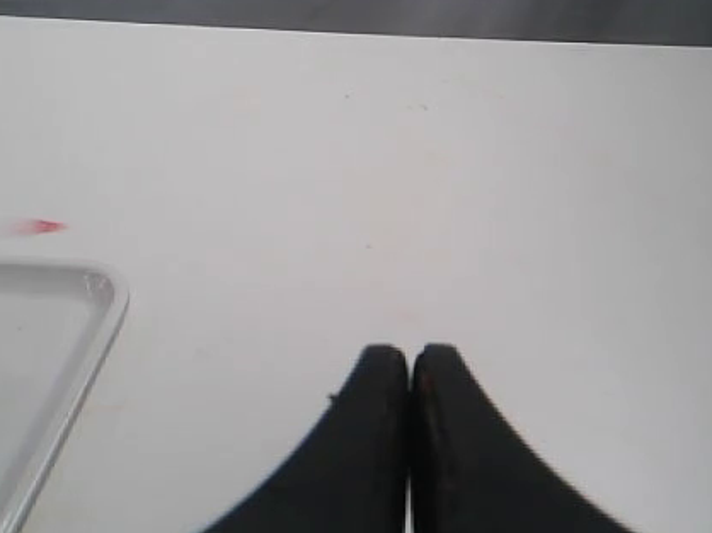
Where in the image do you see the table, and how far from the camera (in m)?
(534,181), 0.500 m

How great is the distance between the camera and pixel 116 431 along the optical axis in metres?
0.347

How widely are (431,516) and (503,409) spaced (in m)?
0.276

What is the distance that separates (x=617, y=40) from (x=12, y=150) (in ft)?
3.027

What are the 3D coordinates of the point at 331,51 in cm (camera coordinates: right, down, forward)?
(-1.9, -16.8, 65.1)

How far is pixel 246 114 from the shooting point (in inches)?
22.20

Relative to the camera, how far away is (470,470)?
83 millimetres

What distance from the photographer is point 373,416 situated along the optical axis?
0.312 ft

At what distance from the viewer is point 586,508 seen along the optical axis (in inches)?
2.97

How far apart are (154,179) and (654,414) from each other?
0.999 feet

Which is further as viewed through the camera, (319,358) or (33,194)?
(33,194)

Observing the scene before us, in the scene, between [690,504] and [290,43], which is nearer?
[690,504]

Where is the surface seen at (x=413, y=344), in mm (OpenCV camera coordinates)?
(26, 36, 387)

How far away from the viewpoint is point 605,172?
1.667 feet

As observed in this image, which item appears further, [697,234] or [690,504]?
[697,234]

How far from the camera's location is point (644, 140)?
0.542 meters

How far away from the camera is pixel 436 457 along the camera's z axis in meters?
0.087

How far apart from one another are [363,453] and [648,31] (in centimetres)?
121.8
